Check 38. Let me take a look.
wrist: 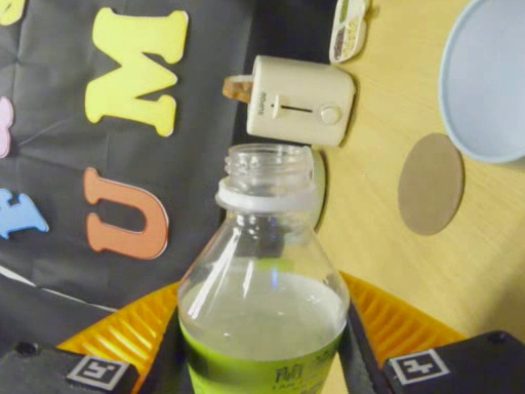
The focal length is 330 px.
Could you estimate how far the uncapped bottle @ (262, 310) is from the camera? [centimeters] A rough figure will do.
roughly 9 cm

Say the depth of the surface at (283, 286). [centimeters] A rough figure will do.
roughly 10 cm

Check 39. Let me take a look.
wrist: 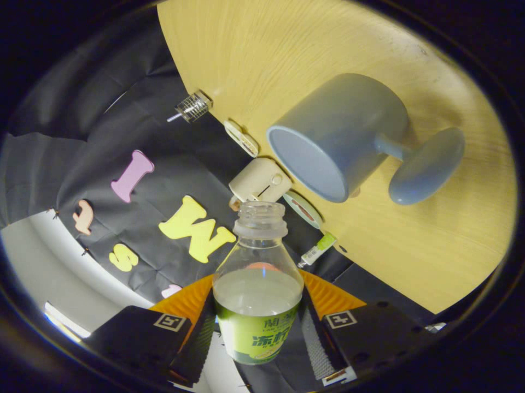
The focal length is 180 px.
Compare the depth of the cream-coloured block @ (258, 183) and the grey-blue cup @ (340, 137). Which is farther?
the cream-coloured block

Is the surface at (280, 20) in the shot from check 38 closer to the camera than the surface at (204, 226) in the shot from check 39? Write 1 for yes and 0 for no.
1

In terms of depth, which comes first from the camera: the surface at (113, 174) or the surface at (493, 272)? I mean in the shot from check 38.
the surface at (493, 272)

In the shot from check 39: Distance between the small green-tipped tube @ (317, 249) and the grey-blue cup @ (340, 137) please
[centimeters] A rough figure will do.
roughly 66 cm

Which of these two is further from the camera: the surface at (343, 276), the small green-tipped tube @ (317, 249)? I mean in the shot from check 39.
the surface at (343, 276)

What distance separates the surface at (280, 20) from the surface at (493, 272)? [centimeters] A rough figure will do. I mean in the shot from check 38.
roughly 71 cm

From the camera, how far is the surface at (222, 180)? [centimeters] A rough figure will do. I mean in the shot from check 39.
roughly 78 cm

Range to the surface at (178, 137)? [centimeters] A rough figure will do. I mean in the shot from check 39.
roughly 71 cm

